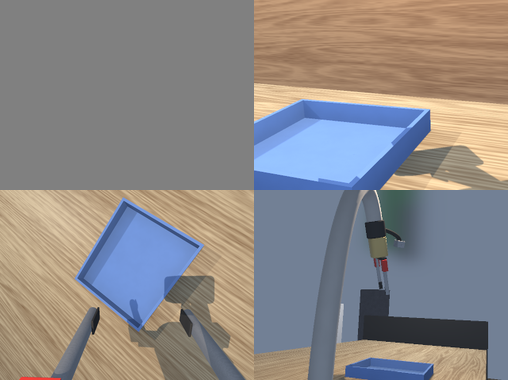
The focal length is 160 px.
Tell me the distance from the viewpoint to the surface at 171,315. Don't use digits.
Forty-four centimetres
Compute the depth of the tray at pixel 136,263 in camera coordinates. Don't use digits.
Forty-six centimetres
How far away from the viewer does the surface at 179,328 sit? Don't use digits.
Forty-three centimetres
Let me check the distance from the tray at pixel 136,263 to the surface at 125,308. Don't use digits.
Fourteen centimetres
